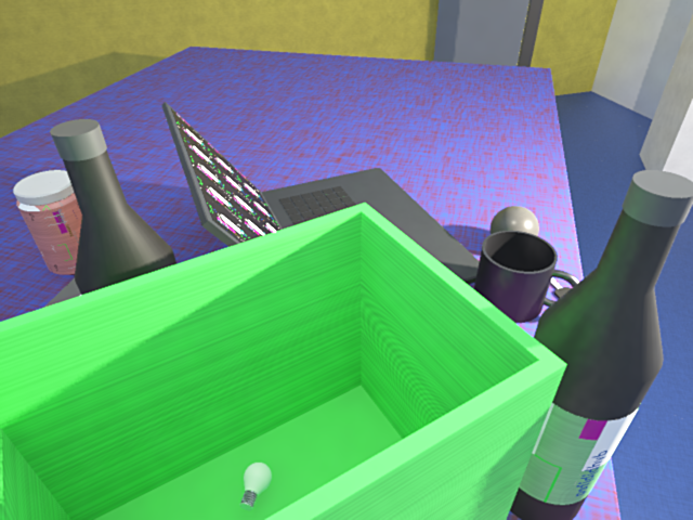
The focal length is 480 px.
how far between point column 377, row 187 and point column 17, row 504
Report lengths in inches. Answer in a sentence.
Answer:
The estimated distance from point column 17, row 504 to point column 377, row 187 is 26.0 inches.
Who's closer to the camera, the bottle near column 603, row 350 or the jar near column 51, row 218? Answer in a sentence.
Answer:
Out of the bottle near column 603, row 350 and the jar near column 51, row 218, closest to the camera is the bottle.
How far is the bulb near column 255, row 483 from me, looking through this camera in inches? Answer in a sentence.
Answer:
The depth at the bulb near column 255, row 483 is 16.3 inches.
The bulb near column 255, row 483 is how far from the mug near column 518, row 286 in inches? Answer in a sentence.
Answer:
The straight-line distance between the mug near column 518, row 286 and the bulb near column 255, row 483 is 13.8 inches.
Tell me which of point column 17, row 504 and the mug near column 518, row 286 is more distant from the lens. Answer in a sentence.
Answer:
As for point column 17, row 504 and the mug near column 518, row 286, the farther away is the mug near column 518, row 286.
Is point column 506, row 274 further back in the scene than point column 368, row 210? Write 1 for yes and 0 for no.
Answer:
1
